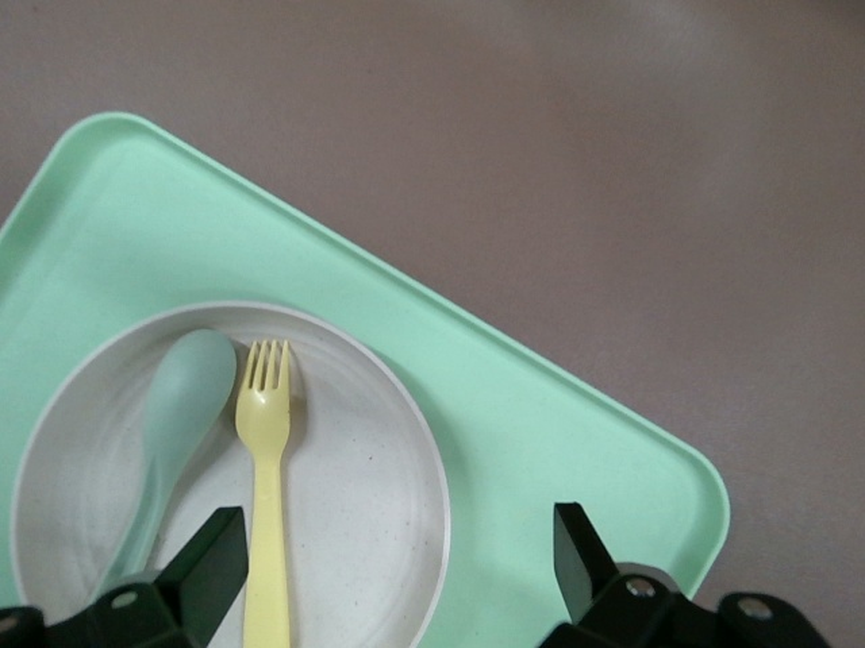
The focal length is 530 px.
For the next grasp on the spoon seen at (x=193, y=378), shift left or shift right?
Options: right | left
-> left
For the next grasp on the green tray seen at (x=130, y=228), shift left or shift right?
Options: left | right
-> left
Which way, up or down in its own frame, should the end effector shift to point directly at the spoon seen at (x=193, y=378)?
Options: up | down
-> up
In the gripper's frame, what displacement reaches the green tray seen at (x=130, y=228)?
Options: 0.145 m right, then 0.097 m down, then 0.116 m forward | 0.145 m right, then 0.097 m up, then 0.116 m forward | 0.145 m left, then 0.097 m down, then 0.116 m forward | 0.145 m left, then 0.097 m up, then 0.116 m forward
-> 0.145 m left, then 0.097 m up, then 0.116 m forward
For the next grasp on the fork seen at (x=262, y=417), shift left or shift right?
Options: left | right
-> left
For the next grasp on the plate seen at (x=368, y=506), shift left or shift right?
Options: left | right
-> left
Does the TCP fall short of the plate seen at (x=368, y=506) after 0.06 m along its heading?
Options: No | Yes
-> Yes
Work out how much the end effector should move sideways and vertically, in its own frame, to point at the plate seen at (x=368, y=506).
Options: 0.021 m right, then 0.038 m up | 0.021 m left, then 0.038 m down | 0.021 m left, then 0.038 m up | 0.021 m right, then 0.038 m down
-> 0.021 m left, then 0.038 m down
